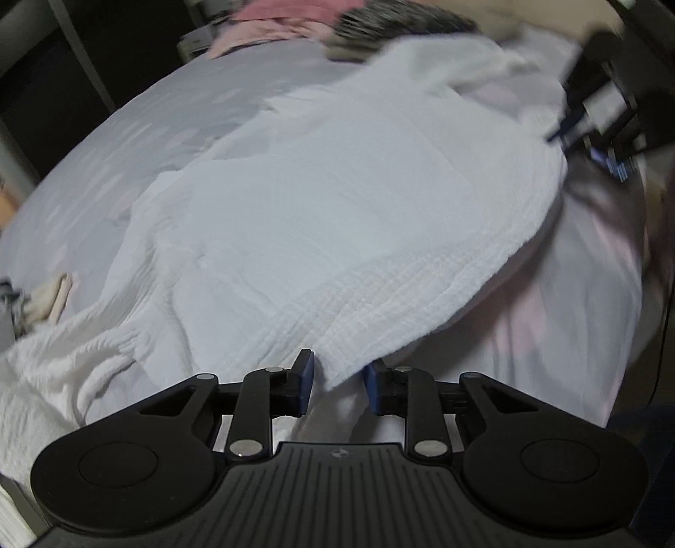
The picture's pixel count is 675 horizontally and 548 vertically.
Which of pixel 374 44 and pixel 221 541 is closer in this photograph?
pixel 221 541

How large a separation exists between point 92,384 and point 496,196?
0.417m

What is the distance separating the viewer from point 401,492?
0.049 m

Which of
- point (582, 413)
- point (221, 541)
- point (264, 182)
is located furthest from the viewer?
point (264, 182)

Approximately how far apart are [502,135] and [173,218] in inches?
14.93

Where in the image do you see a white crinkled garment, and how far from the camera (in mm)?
(321, 219), 269 mm

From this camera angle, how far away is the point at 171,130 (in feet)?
1.792

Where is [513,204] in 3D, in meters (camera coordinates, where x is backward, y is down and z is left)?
(-0.227, -0.066, -0.145)

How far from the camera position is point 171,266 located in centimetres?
26.8

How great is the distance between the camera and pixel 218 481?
0.051 meters

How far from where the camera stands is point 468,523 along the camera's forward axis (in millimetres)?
39

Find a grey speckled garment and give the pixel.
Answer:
[401, 21]

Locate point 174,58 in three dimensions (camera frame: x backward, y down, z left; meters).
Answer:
(-1.611, -1.635, 1.193)

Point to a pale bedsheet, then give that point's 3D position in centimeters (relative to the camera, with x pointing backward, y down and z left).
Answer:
(126,160), at (-52.9, -26.6, 45.7)

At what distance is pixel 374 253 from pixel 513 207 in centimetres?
12.3

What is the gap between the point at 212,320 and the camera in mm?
225

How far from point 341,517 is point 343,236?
0.734 ft

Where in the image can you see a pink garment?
(273,13)

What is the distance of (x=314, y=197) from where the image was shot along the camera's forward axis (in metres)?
0.287

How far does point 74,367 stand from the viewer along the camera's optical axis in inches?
8.41

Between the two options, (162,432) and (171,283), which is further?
(171,283)
